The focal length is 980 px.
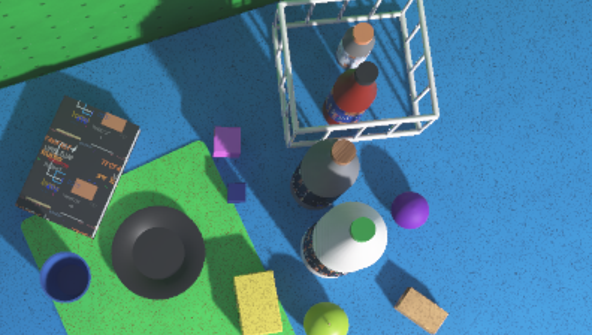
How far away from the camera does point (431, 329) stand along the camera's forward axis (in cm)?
147.3

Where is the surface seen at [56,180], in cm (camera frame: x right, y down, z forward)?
(-36.0, 1.9, 144.7)

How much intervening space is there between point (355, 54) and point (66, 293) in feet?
1.837

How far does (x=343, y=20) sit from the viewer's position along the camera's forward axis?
5.106 feet

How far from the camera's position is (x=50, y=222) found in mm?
1467

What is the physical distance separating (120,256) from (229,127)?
25.5cm

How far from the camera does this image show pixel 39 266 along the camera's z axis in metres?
1.454

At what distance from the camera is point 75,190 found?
1447 mm

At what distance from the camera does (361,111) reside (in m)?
1.421

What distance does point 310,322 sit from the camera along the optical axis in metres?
1.435

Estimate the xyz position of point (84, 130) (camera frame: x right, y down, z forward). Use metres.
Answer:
(-0.320, -0.056, 1.463)

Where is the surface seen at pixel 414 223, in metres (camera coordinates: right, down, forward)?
(0.175, 0.083, 1.478)

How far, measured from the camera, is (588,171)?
5.138 ft

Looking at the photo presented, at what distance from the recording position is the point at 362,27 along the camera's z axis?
1.437 m
